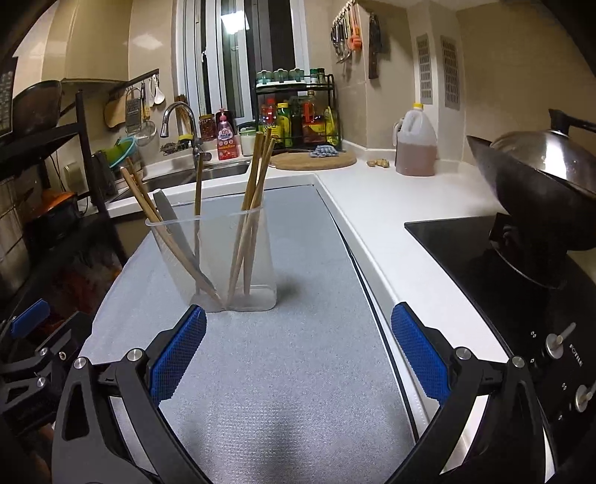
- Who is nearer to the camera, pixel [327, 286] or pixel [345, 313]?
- Pixel [345, 313]
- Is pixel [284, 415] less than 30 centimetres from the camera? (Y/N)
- Y
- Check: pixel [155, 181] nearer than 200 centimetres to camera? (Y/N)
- Y
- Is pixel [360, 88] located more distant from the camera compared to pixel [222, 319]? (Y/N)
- Y
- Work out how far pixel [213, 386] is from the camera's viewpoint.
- 21.0 centimetres
